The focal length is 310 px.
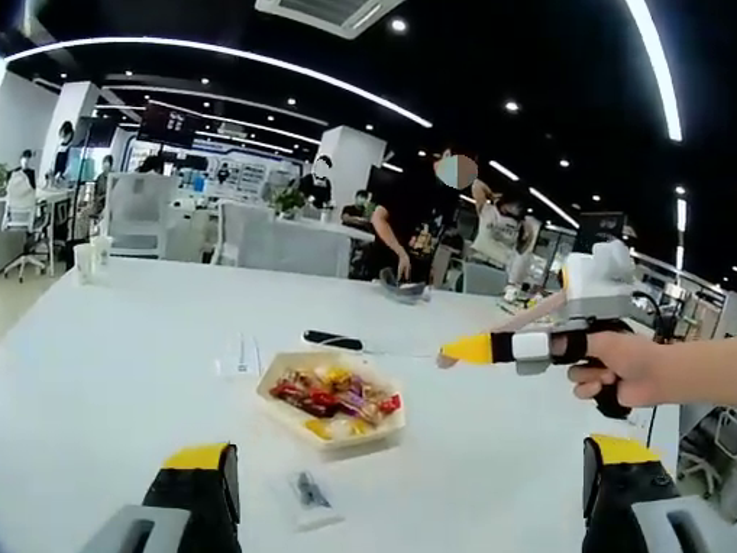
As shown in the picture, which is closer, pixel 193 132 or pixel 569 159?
pixel 193 132

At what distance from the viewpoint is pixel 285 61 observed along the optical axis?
2.965 m

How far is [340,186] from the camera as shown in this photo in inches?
210.70

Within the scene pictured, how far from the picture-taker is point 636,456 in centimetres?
6.0

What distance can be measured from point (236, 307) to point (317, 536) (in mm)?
543

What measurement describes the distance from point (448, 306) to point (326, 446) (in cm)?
94.7

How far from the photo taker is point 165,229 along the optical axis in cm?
169.1

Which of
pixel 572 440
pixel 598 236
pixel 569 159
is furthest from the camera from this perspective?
pixel 569 159

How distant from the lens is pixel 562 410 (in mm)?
512

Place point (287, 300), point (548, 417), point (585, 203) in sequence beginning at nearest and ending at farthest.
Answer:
point (548, 417) → point (287, 300) → point (585, 203)

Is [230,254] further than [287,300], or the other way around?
[230,254]

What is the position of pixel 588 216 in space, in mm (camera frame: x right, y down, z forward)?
(1565, -475, 1774)

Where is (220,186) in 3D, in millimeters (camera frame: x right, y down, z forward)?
(-3095, -1903, 5674)

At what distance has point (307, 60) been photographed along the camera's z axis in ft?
10.152

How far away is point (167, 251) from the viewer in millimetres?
1903

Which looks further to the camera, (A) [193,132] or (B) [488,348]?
(A) [193,132]

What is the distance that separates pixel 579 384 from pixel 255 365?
0.448 m

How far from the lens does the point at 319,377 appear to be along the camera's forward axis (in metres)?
0.439

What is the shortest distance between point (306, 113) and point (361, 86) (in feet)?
6.238

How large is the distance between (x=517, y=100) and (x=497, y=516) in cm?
413.5

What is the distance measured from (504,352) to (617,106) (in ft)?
12.020

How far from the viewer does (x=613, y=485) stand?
0.052 metres

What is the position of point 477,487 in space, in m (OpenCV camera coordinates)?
(0.126, 0.256, 0.292)
